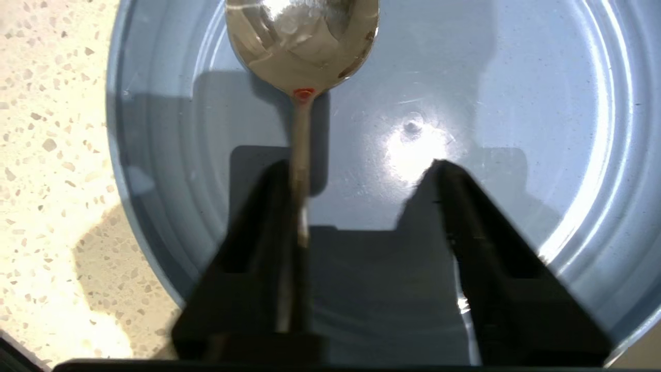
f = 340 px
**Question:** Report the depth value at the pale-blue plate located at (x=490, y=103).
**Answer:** Somewhere near 11.9 cm.

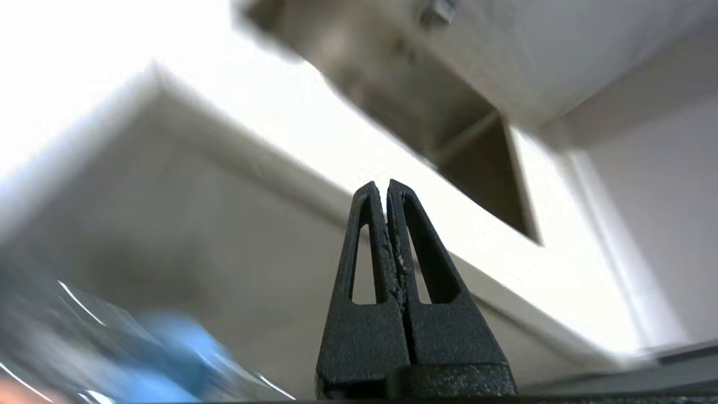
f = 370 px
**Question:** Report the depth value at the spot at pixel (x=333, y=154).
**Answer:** Somewhere near 33.9 cm.

